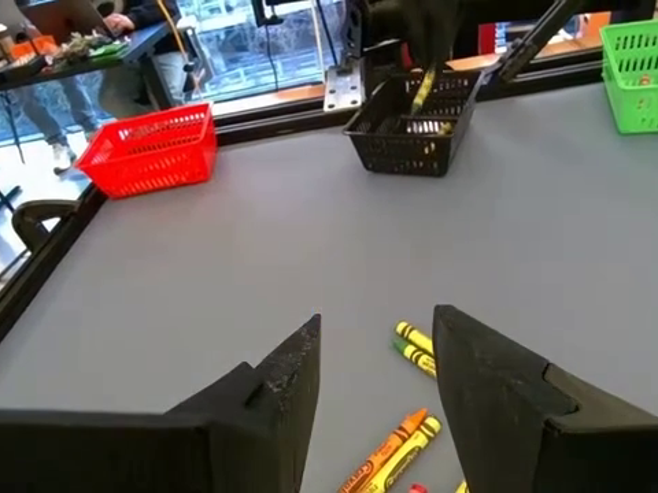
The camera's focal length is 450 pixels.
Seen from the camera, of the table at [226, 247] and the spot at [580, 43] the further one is the spot at [580, 43].
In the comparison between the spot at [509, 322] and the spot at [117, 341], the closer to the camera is the spot at [509, 322].
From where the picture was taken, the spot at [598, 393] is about 2.5 inches away.
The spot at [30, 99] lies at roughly 111.3 inches from the camera.
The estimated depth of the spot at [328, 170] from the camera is 19.5 inches.
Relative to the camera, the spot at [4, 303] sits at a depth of 15.2 inches.
